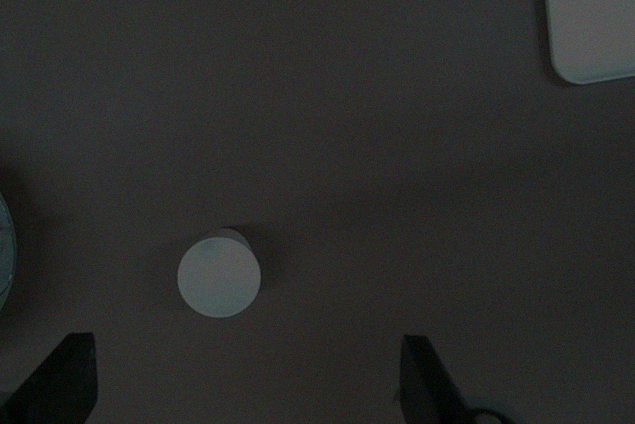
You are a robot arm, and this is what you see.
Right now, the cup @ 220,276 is 32cm from the gripper tips.
